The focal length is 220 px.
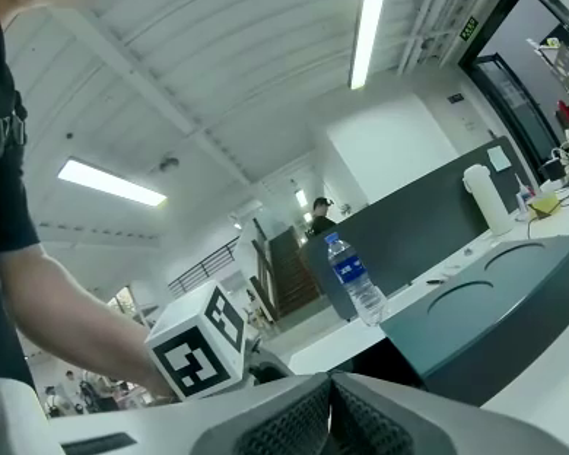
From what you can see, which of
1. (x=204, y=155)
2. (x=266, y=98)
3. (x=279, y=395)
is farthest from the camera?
(x=204, y=155)

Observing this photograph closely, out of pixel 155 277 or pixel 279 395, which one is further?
pixel 155 277

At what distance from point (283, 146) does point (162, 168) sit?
77.26 inches

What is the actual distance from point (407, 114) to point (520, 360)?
3.318m

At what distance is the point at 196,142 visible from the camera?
2.343 meters

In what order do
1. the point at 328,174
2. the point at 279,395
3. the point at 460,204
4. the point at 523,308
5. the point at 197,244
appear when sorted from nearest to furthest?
the point at 279,395
the point at 523,308
the point at 460,204
the point at 328,174
the point at 197,244

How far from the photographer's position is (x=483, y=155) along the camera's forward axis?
0.519 meters

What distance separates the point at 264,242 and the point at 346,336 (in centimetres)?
359.7

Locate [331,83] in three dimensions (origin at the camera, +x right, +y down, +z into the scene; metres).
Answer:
(0.542, -1.912, 2.657)

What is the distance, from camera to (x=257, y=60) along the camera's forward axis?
1970 mm

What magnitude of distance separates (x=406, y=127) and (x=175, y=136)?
108.61 inches

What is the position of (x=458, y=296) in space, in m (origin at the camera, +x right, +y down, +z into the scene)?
(0.202, 0.078, 0.198)

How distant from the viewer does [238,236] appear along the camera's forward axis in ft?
12.448

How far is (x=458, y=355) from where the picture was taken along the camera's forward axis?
0.390ft

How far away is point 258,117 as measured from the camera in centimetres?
271.5

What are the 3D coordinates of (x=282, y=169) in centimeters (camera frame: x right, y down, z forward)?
(-5.5, -103.4, 399.5)

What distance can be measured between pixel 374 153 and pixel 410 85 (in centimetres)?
139.1

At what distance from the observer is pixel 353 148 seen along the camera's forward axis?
2615mm

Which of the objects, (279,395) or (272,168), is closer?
(279,395)

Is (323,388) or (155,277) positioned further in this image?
(155,277)

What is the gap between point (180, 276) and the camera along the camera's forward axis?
385.1 cm

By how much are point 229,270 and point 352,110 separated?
3.092 meters

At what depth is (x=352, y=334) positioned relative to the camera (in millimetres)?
461
